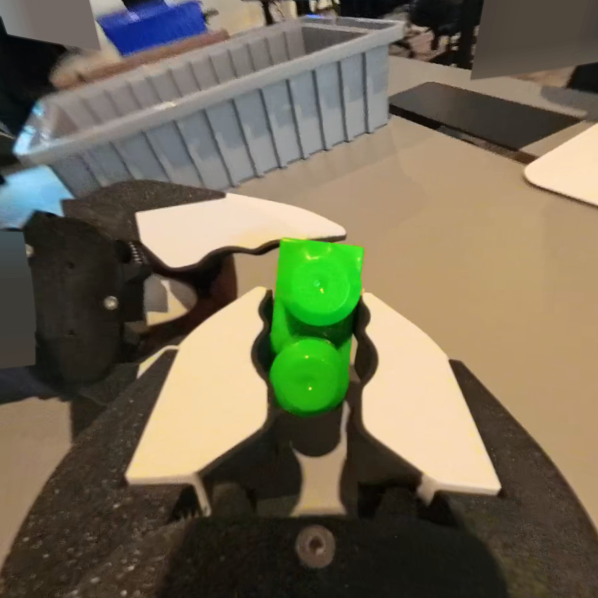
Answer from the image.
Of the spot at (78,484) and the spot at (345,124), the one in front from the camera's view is the spot at (78,484).
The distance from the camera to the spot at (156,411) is 7.5 cm.
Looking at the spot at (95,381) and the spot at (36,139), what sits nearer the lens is the spot at (95,381).
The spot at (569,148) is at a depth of 31.5 cm.
